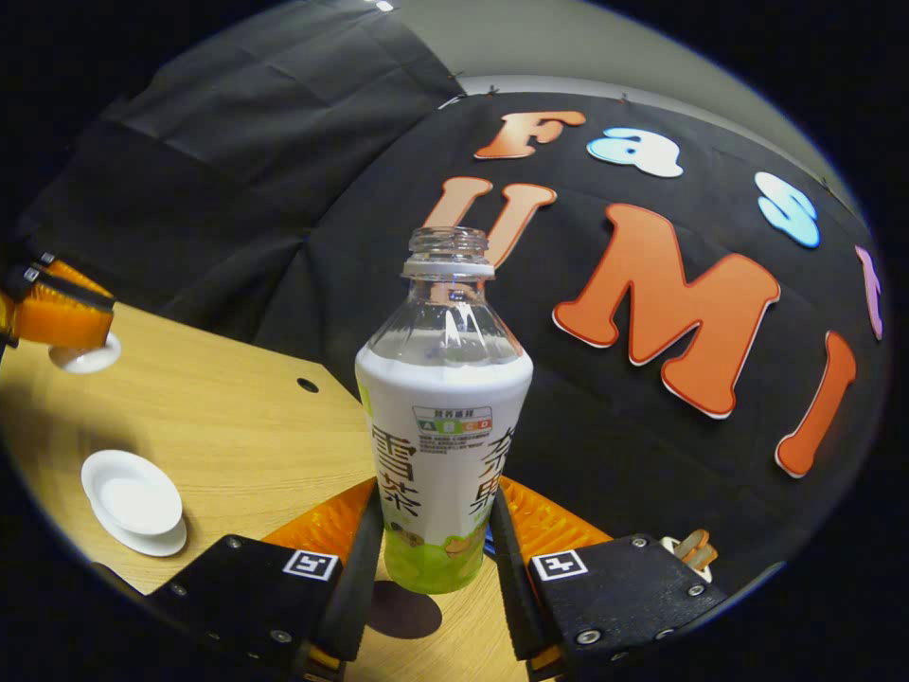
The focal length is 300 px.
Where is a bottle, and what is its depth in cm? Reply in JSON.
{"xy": [442, 361], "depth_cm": 7.9}
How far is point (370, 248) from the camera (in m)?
0.718
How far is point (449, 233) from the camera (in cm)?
8.6
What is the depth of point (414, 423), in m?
0.081
